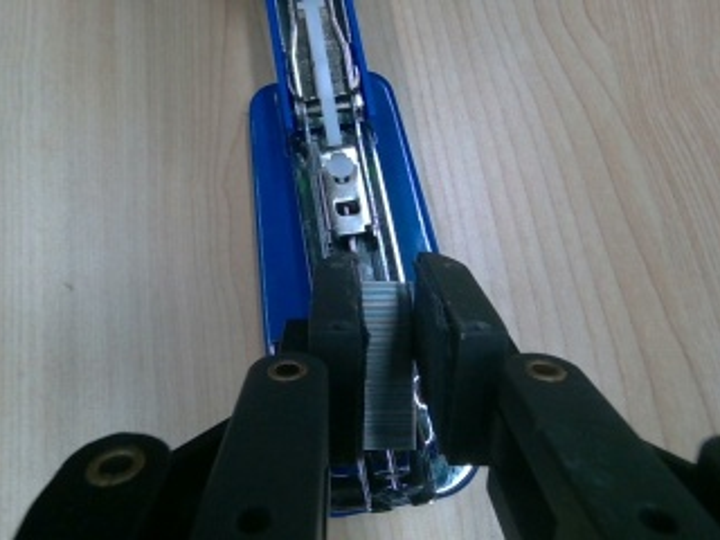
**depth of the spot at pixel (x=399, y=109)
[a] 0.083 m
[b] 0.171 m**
b

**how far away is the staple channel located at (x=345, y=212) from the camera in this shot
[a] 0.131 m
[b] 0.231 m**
a

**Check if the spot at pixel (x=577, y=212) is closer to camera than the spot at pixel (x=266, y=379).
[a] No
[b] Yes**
a

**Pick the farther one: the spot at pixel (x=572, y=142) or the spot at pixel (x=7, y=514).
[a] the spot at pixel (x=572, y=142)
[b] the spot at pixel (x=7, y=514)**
a

